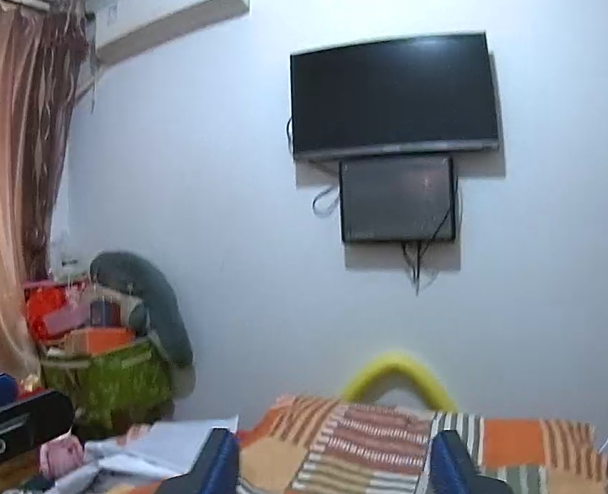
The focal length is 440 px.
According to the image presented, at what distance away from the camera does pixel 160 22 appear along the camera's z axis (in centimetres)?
154.0

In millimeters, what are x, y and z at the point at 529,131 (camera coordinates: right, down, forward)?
(649, -368, 1154)

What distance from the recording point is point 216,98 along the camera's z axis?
5.047 feet

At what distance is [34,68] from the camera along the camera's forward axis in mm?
1574

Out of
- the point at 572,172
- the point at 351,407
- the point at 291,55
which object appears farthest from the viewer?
the point at 291,55

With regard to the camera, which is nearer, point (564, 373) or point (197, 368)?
point (564, 373)

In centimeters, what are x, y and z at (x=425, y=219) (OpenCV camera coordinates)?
(33.6, -8.2, 120.9)

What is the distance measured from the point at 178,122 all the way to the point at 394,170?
85.4cm

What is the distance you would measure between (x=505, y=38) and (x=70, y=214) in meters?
1.846

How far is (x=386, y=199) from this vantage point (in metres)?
1.249

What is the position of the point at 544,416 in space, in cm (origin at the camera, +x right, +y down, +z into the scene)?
(73.9, 49.4, 113.3)

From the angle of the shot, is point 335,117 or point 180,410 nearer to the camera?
point 335,117

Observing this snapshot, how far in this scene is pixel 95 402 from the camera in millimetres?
1275

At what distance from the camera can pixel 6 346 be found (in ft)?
4.336

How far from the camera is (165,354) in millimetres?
1517

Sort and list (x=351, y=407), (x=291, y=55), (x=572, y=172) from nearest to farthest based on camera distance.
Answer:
(x=351, y=407)
(x=572, y=172)
(x=291, y=55)

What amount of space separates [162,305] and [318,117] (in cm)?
83.1

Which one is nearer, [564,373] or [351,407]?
[351,407]

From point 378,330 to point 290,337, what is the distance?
29.8cm

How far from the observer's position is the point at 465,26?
1220 millimetres

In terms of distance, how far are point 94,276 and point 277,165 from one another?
0.848 meters

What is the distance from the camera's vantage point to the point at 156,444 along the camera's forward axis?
903mm

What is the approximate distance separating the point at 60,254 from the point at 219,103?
92.7cm
